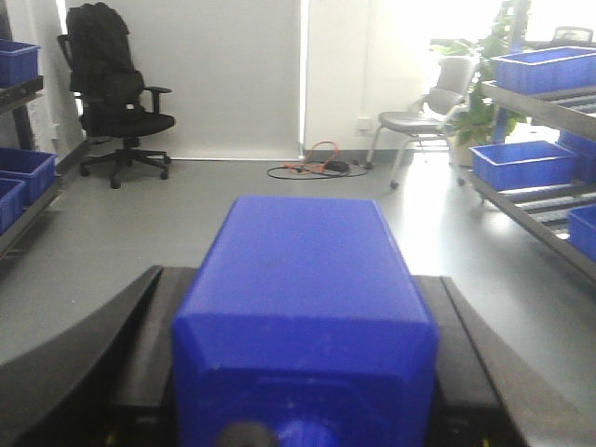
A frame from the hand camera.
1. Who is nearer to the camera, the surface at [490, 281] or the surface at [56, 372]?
The closer one is the surface at [56, 372].
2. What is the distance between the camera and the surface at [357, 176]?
Roughly 11.0 ft from the viewpoint.
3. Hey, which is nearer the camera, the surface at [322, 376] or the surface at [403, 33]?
The surface at [322, 376].
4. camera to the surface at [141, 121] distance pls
Approximately 10.3 ft.
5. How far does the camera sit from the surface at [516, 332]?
Close to 5.7 ft.
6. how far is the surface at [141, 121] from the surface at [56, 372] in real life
Close to 10.7 ft.
